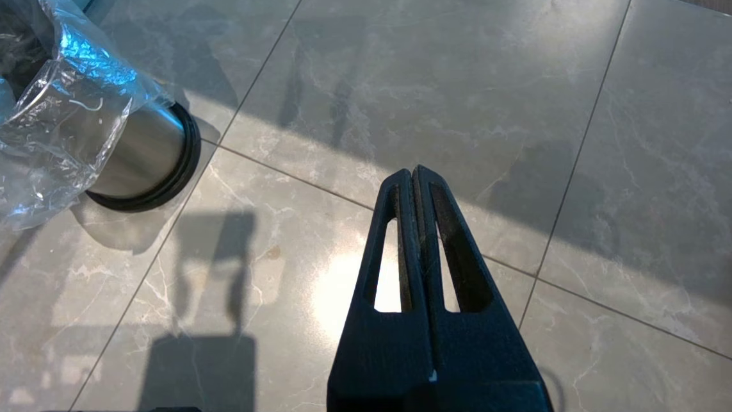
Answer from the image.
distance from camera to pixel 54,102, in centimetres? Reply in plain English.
Estimated at 47.6 cm.
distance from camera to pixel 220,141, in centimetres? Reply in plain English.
Estimated at 74.9 cm.
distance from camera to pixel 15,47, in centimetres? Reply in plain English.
Estimated at 55.6 cm.
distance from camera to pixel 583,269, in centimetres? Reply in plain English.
Estimated at 63.0 cm.
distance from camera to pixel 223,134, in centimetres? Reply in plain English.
Estimated at 75.2 cm.
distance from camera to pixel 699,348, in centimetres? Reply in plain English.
Estimated at 59.0 cm.
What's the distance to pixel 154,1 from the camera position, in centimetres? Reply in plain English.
Its depth is about 83.1 cm.
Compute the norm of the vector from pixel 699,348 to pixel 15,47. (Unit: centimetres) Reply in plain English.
~105.8 cm
